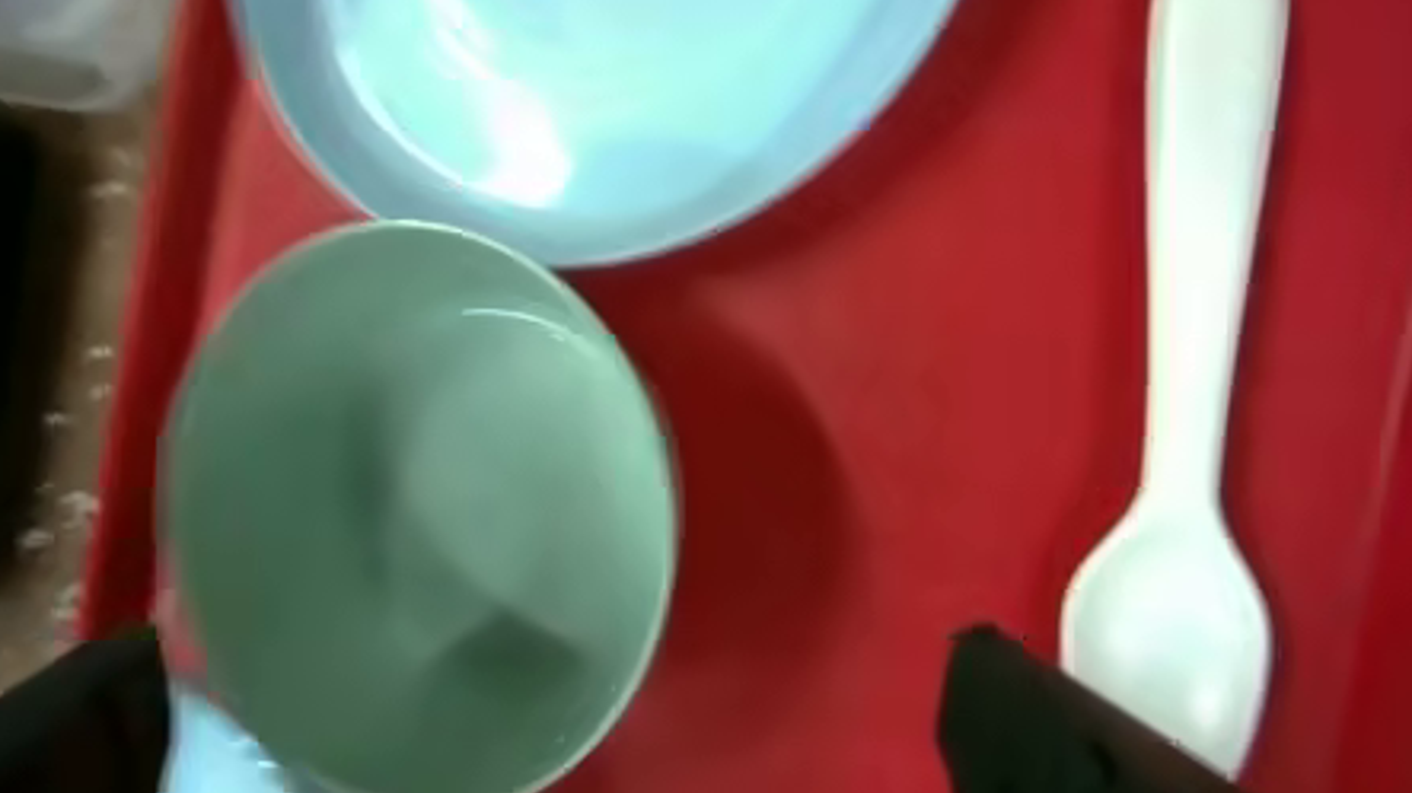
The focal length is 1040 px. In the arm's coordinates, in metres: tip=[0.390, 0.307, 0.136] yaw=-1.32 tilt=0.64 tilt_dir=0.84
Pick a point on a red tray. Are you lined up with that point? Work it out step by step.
Red tray: pixel (820, 361)
Where the gripper would land, going straight down: (798, 510)
Gap right in the picture: about 0.005 m
Gap up in the picture: about 0.032 m
Picture right, in the arm's axes = (cos(yaw), sin(yaw)) = (cos(-1.32), sin(-1.32)) = (0.248, -0.969)
Picture up, in the arm's axes = (-sin(yaw), cos(yaw)) = (0.969, 0.248)
Move = gap right * picture right + gap up * picture up = 0.005 * (0.248, -0.969) + 0.032 * (0.969, 0.248) = (0.032, 0.003) m
New position = tip + move = (0.390, 0.307) + (0.032, 0.003) = (0.422, 0.310) m
Length of the move = sqrt(0.032^2 + 0.003^2) = 0.032 m
Lined up (within 0.02 m)? 0.032 >= 0.02, so no
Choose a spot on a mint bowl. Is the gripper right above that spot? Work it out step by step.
Mint bowl: pixel (412, 520)
Where the gripper would land, going straight down: (798, 510)
Gap right in the picture: about -0.094 m
Gap up in the picture: about -0.007 m
Picture right, in the arm's axes = (cos(yaw), sin(yaw)) = (cos(-1.32), sin(-1.32)) = (0.248, -0.969)
Picture up, in the arm's axes = (-sin(yaw), cos(yaw)) = (0.969, 0.248)
Move = gap right * picture right + gap up * picture up = -0.094 * (0.248, -0.969) + (-0.007) * (0.969, 0.248) = (-0.030, 0.089) m
New position = tip + move = (0.390, 0.307) + (-0.030, 0.089) = (0.360, 0.396) m
Length of the move = sqrt((-0.030)^2 + 0.089^2) = 0.094 m
Lined up (within 0.02 m)? 0.094 >= 0.02, so no
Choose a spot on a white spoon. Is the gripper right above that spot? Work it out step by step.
White spoon: pixel (1187, 361)
Where the gripper would land, going straight down: (798, 510)
Gap right in the picture: about 0.072 m
Gap up in the picture: about 0.031 m
Picture right, in the arm's axes = (cos(yaw), sin(yaw)) = (cos(-1.32), sin(-1.32)) = (0.248, -0.969)
Picture up, in the arm's axes = (-sin(yaw), cos(yaw)) = (0.969, 0.248)
Move = gap right * picture right + gap up * picture up = 0.072 * (0.248, -0.969) + 0.031 * (0.969, 0.248) = (0.048, -0.062) m
New position = tip + move = (0.390, 0.307) + (0.048, -0.062) = (0.438, 0.245) m
Length of the move = sqrt(0.048^2 + (-0.062)^2) = 0.078 m
Lined up (within 0.02 m)? 0.078 >= 0.02, so no
